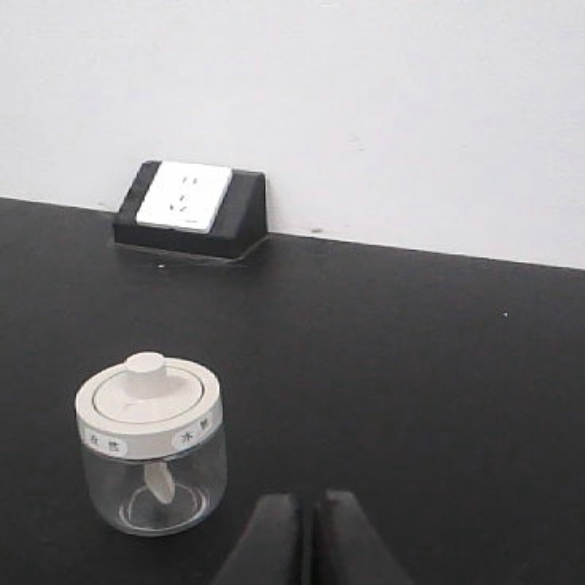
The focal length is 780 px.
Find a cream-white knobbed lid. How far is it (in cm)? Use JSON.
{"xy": [151, 406], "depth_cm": 42.4}
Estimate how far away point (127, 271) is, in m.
0.79
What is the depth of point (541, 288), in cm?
74.7
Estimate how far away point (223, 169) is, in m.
0.85
